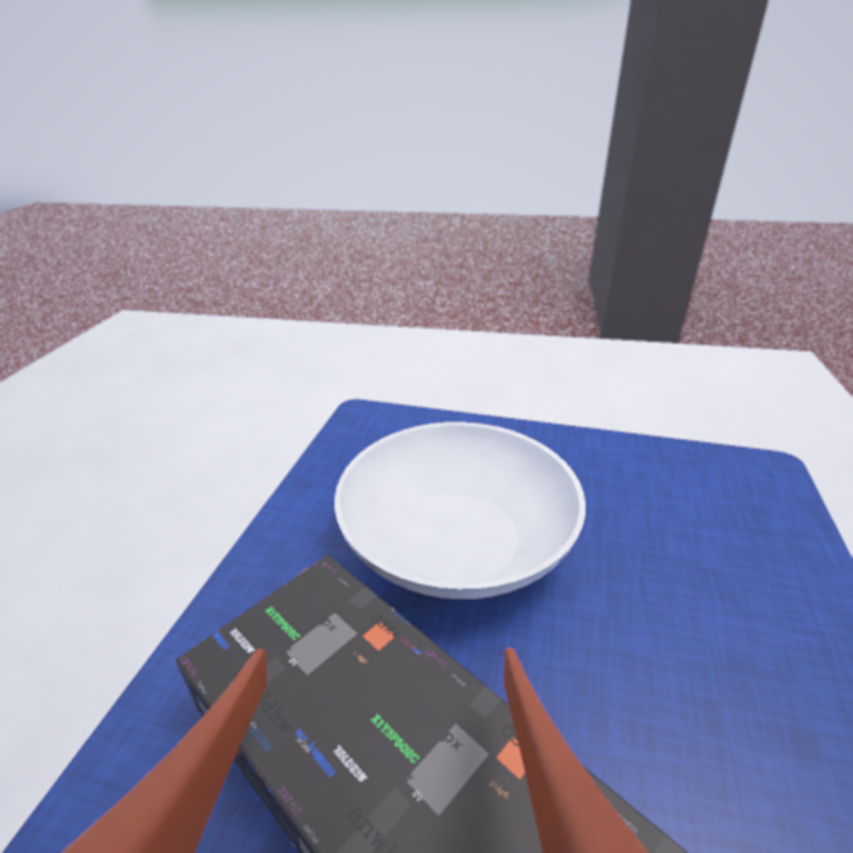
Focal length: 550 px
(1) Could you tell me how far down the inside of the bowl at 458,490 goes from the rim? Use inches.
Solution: 1.1 inches.
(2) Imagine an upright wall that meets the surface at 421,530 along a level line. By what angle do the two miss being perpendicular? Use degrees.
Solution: 0°.
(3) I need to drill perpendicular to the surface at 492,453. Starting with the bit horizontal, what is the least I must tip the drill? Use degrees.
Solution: 38°.
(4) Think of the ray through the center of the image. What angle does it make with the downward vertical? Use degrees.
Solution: 56°.
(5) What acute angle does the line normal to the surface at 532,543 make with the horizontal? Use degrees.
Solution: 56°.
